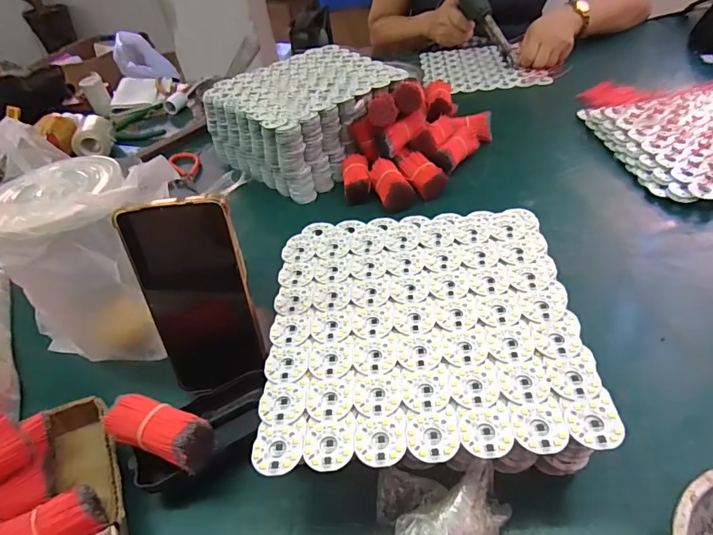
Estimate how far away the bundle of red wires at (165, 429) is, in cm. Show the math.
Endpoints: (109, 408), (212, 454)
True size ≈ 7.7 cm
Size in the image = √((212 − 109)² + (454 − 408)²) = 113 px
Focal length ≈ 460 px
Depth = focal length × true size / size in the image = 460 × 7.7 / 113 = 31.3 cm
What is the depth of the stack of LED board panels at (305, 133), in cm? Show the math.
Endpoints: (340, 46), (253, 180)
True size ≈ 23.0 cm
Size in the image = √((340 − 253)² + (180 − 46)²) = 160 px
Depth = focal length × true size / size in the image = 460 × 23.0 / 160 = 66.1 cm
